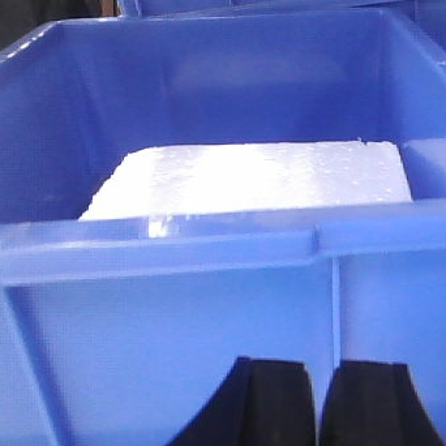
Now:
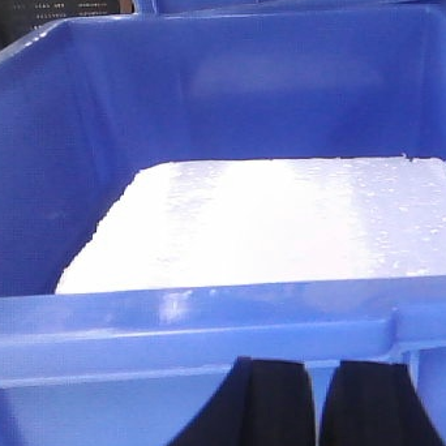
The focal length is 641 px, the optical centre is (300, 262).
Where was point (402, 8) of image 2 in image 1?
[359, 11]
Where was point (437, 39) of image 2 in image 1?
[389, 38]
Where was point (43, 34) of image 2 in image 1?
[40, 34]
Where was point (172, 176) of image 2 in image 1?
[156, 158]
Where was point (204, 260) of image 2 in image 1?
hidden
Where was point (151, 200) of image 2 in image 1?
[138, 178]
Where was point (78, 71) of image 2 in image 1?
[71, 67]
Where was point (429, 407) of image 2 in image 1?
[351, 307]
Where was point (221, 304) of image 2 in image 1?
[194, 223]
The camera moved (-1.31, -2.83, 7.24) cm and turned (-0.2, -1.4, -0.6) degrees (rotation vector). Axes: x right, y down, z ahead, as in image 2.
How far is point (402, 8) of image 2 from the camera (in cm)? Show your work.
Same point in image 1: (359, 11)
Lens distortion: small
Without the rotation = (359, 11) rotated by (0.2, 1.4, 0.6) degrees = (378, 8)
Disparity in x = 378 - 402 = -24 px
Pixels from centre = 378 - 300 = 78 px
Depth = (focal length * move right - pixels from centre * move ahead) / disparity = (641 * (-1.31) - 78 * 7.24) / (-24) = (-839.71 - 564.72) / (-24) = -1404.43 / (-24) = 58.5 cm
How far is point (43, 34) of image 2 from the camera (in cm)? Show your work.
Same point in image 1: (40, 34)
Lens distortion: small
Without the rotation = (40, 34) rotated by (0.2, 1.4, 0.6) degrees = (60, 31)
Disparity in x = 60 - 43 = 17 px
Pixels from centre = 60 - 300 = -240 px
Depth = (focal length * move right - pixels from centre * move ahead) / disparity = (641 * (-1.31) - (-240) * 7.24) / 17 = (-839.71 - (-1737.6)) / 17 = 897.89 / 17 = 52.8 cm
